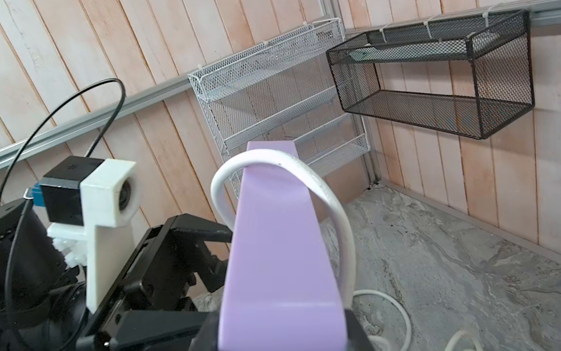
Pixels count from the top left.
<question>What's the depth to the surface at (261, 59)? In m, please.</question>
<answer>The depth of the surface at (261, 59) is 0.649 m.</answer>
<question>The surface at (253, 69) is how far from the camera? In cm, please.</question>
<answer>The estimated depth of the surface at (253, 69) from the camera is 65.2 cm.</answer>
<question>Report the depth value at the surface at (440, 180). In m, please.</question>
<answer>The camera sees the surface at (440, 180) at a depth of 0.766 m.</answer>
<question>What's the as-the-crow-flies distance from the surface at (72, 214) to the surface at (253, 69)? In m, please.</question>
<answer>The surface at (72, 214) and the surface at (253, 69) sit about 0.494 m from each other.</answer>
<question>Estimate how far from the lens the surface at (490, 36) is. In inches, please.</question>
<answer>The range from the camera to the surface at (490, 36) is 15.7 in.</answer>
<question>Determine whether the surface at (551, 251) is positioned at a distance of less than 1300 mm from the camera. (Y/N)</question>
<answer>Y</answer>
